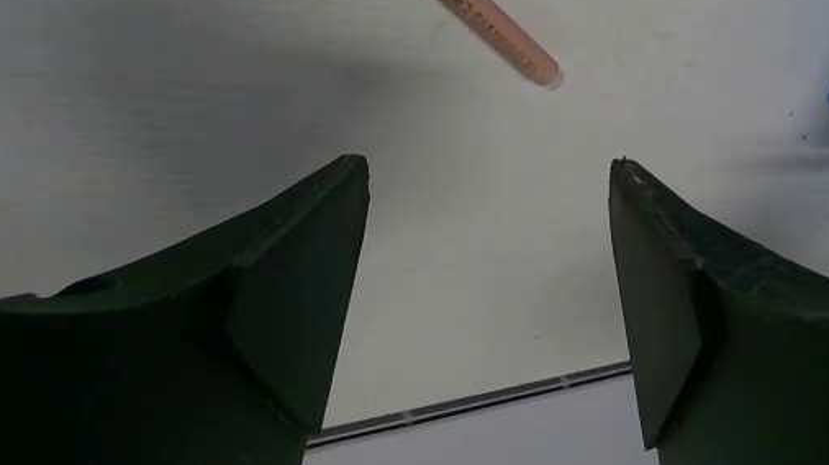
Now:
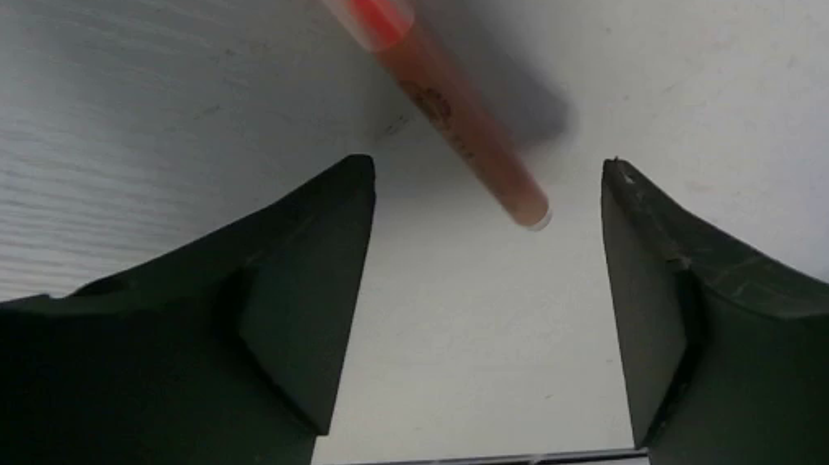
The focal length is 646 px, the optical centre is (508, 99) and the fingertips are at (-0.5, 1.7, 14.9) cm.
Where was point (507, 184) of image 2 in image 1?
[524, 48]
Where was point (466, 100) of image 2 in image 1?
out of view
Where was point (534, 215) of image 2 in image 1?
[549, 73]
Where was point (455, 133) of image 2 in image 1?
[476, 11]
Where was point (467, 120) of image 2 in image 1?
[483, 0]
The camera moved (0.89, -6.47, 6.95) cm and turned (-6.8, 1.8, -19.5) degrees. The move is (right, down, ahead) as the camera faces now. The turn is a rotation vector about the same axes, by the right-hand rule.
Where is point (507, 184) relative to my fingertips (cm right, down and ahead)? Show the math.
In image 1: (524, 48)
Lens distortion: small
Corrected for the turn = (524, 48) rotated by (6.8, -1.8, 19.5) degrees = (534, -24)
Disparity in y = -24 - 184 = -208 px
Pixels from centre = -24 - 99 = -123 px
Depth = (focal length * move down - pixels from centre * move ahead) / disparity = (646 * (-6.47) - (-123) * 6.95) / (-208) = (-4179.62 - (-854.85)) / (-208) = -3324.77 / (-208) = 16.0 cm
Right of the camera = (x - centre x) * depth / focal length = (507 - 508) * 16.0 / 646 = 0.0 cm
Down from the camera = (y - centre y) * depth / focal length = (184 - 99) * 16.0 / 646 = 2.1 cm
Offset = (right, down, depth) - fingertips = (0.0, 2.1, 16.0) - (-0.5, 1.7, 14.9) = (0.5, 0.4, 1.1) cm
Between the fingers? maybe
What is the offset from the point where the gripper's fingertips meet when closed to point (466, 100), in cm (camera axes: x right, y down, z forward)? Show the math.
In image 1: out of view, so can't triangulate
Depth: about 14.0 cm
Right of the camera = (x - centre x) * depth / focal length = (466 - 508) * 14.0 / 646 = -0.9 cm
Down from the camera = (y - centre y) * depth / focal length = (100 - 99) * 14.0 / 646 = 0.0 cm
Offset = (right, down, depth) - fingertips = (-0.9, 0.0, 14.0) - (-0.5, 1.7, 14.9) = (-0.4, -1.7, -0.9) cm
Between the fingers? maybe
